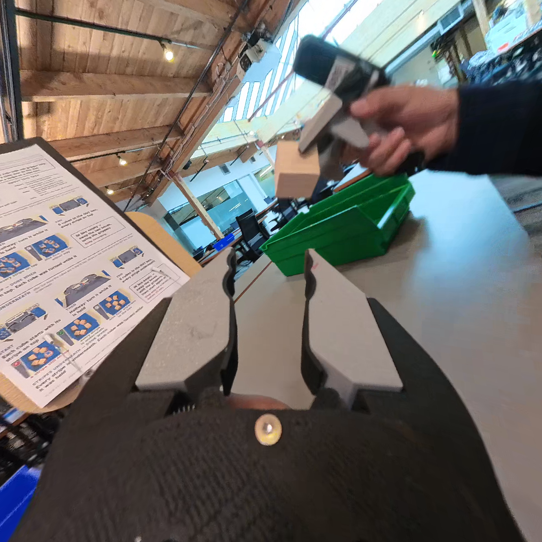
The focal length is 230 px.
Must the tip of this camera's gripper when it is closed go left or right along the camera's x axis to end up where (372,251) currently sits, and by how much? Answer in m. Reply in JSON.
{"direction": "right", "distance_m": 0.178}

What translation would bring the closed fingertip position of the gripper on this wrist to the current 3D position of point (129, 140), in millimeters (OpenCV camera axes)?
(-2663, -2442, 4125)

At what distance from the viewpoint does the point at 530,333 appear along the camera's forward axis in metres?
0.17

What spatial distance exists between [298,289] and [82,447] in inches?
17.31

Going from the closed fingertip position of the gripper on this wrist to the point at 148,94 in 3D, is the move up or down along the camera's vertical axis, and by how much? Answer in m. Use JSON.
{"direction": "up", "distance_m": 2.613}

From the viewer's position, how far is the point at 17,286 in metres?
0.35

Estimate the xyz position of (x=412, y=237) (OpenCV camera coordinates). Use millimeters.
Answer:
(239, -56, 384)

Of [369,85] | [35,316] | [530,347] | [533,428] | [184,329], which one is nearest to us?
[184,329]

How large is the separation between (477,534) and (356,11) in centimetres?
709.4

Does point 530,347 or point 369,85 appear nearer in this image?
point 530,347

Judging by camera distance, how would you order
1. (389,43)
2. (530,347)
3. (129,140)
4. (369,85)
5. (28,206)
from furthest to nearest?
(389,43) → (129,140) → (28,206) → (369,85) → (530,347)

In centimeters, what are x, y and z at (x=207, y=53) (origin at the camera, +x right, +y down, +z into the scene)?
(-106.9, -366.5, 383.7)

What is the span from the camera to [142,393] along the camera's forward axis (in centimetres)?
6.0

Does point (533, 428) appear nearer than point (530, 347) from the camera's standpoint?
Yes

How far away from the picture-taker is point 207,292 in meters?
0.10

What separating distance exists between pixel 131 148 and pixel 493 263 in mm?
5495

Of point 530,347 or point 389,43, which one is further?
point 389,43

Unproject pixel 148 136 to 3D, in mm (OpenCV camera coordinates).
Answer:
(-2469, -2701, 4567)

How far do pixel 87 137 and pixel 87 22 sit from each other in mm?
1924

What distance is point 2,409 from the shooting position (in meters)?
1.14

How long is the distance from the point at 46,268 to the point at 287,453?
1.660 ft

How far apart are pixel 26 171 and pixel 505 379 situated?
0.74 meters

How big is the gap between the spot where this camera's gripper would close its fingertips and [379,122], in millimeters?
223

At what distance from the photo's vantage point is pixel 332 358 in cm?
6.9

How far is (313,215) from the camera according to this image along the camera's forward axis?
66.6cm

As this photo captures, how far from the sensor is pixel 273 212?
4.89 meters

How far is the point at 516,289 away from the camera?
0.20 m
